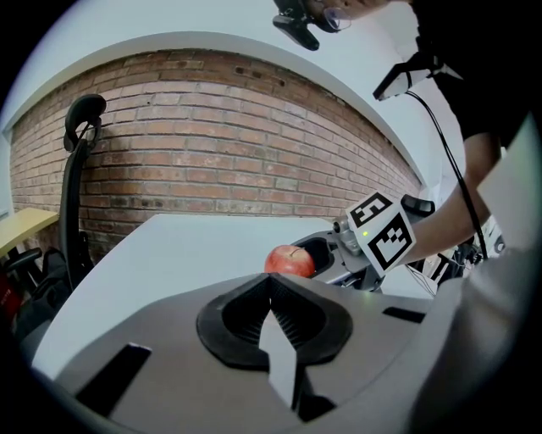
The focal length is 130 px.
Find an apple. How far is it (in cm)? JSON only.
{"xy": [292, 259], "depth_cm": 16.8}
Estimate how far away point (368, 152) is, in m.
0.722
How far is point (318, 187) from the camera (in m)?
0.641
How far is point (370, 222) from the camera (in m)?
0.130
